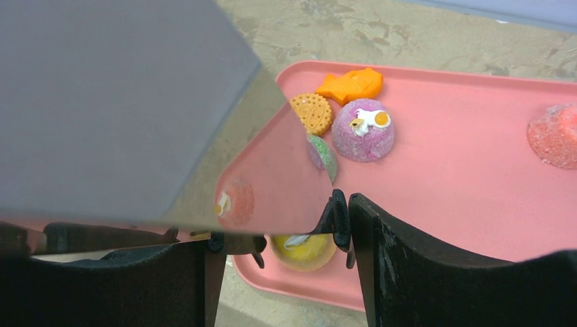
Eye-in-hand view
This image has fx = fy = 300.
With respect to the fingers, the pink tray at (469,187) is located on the right.
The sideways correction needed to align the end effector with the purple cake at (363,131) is 2.3 inches right.
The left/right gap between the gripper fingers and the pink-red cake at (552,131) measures 8.3 inches right.
